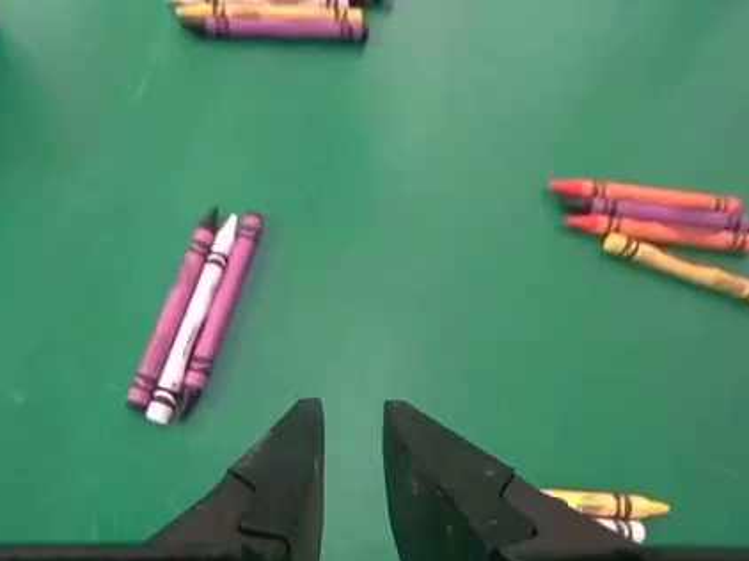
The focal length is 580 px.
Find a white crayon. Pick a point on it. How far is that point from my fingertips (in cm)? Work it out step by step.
Where the fingertips would meet: at (356, 425), depth ~ 11.0 cm
White crayon: at (162, 407), depth ~ 21.8 cm
Ahead = object depth - fingertip depth = 21.8 - 11.0 = 10.8 cm
Right of the fingertips ~ -6.3 cm
Down from the fingertips ~ 1.2 cm
Straight-line distance = sqrt(ahead**2 + right**2 + down**2) = sqrt(10.8**2 + (-6.3)**2 + 1.2**2) = 12.6 cm
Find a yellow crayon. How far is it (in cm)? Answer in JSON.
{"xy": [623, 247], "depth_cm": 25.9}
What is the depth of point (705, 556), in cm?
3.5
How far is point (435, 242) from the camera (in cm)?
25.8
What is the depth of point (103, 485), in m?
0.214
